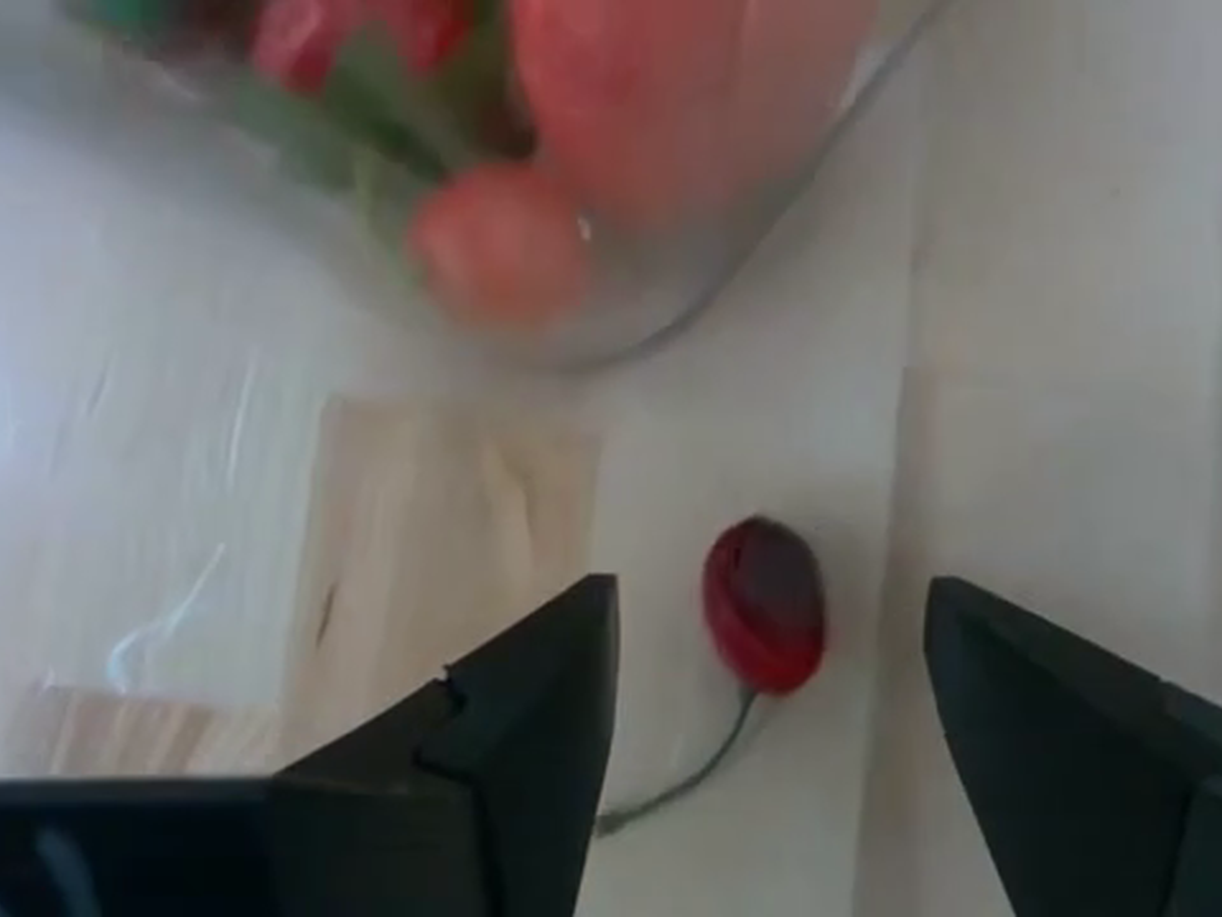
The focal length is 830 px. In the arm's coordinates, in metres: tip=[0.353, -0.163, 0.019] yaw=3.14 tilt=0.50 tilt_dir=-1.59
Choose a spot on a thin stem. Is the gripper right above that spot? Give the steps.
Thin stem: at (721, 752)
Going straight down, the gripper lands at: (775, 610)
Gap right in the image ≈ -0.007 m
Gap up in the image ≈ -0.021 m
Image right, in the arm's axes = (cos(yaw), sin(yaw)) = (cos(3.14), sin(3.14)) = (-1.000, 0.002)
Image up, in the arm's axes = (-sin(yaw), cos(yaw)) = (-0.002, -1.000)
Move = gap right · image right + gap up · image up = -0.007 · (-1.000, 0.002) + (-0.021) · (-0.002, -1.000) = (0.007, 0.021) m
Target = tip + move = (0.353, -0.163) + (0.007, 0.021) = (0.360, -0.142) m
Distance to move = √(0.007² + 0.021²) = 0.022 m
Lined up (within 0.02 m)? 0.022 ≥ 0.02, so no
